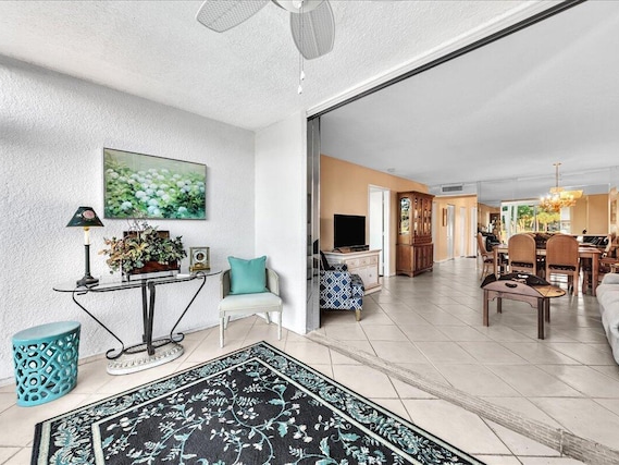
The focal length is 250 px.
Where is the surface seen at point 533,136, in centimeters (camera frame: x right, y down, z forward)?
(334, -143, 386)

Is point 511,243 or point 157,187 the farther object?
point 511,243

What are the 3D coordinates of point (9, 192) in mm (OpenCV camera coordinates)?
(-2372, -318, 1931)

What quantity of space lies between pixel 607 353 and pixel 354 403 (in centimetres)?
257

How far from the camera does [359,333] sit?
2889mm

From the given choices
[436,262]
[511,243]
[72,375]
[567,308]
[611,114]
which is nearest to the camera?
[72,375]

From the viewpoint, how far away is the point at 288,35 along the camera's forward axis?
1.73 m

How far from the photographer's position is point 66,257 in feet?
7.12

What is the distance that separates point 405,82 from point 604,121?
10.0ft

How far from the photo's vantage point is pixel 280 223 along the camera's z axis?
10.3ft

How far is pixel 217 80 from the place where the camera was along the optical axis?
2239 mm

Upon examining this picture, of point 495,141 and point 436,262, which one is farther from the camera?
point 436,262

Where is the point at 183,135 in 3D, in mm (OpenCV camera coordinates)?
(-1442, -1104, 2839)

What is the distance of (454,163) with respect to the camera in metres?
5.38

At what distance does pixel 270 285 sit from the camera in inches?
119

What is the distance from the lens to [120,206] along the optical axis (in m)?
2.41

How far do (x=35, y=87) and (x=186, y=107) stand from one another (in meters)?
1.18

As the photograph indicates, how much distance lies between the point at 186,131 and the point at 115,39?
113cm

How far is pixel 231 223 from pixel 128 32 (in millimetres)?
2015

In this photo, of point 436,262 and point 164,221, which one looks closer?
point 164,221

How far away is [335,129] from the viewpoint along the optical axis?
3.54 m

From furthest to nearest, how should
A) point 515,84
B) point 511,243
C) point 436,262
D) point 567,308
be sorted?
point 436,262 → point 511,243 → point 567,308 → point 515,84

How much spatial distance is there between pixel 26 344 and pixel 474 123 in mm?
4926
